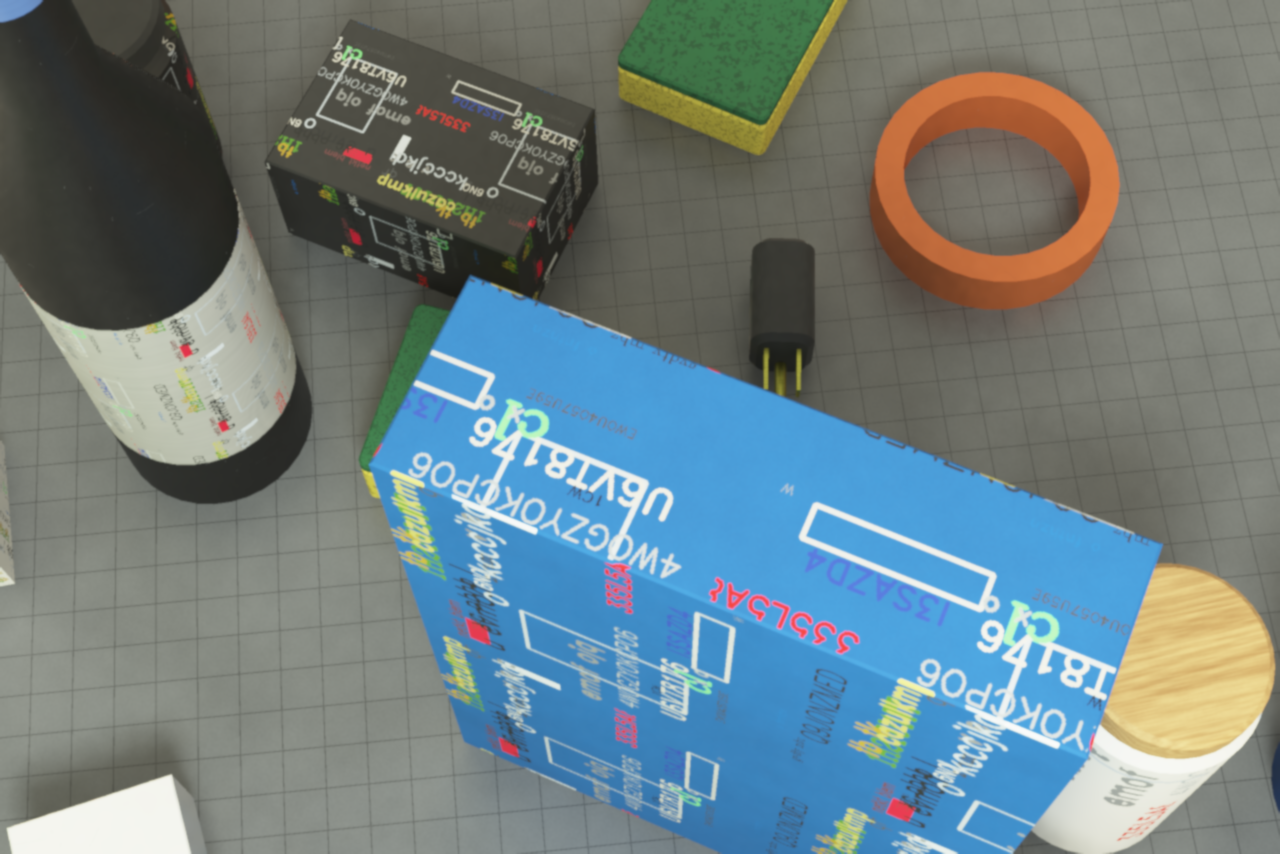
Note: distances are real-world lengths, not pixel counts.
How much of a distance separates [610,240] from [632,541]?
354 millimetres

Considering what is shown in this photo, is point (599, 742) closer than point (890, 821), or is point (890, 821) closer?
point (890, 821)

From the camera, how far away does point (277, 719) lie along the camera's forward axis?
728 millimetres

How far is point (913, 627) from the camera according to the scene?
1.520ft

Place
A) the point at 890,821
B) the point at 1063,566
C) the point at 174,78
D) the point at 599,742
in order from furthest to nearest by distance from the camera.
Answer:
the point at 174,78
the point at 599,742
the point at 890,821
the point at 1063,566

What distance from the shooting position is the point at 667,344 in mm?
790

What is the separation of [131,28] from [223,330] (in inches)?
5.47

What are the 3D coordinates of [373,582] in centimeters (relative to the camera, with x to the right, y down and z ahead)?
(-10.3, 6.0, 75.0)

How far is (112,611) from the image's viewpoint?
746 millimetres

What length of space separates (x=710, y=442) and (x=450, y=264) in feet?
1.02

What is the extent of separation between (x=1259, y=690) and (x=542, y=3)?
1.466 ft

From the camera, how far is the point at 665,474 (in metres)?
0.48

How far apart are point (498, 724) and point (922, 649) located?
24.7 centimetres

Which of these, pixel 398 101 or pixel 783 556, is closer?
pixel 783 556

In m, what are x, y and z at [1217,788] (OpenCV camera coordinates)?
(0.212, 0.133, 0.715)

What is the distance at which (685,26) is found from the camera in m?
0.82

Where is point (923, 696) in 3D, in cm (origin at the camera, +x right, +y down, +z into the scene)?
(6.7, 6.4, 46.0)

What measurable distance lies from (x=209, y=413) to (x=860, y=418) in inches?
10.04

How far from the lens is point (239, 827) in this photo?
71.1cm

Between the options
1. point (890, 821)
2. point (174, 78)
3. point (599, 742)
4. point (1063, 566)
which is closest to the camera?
point (1063, 566)

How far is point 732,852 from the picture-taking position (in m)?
0.70

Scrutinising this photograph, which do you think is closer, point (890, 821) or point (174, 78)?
point (890, 821)

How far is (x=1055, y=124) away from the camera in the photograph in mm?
809
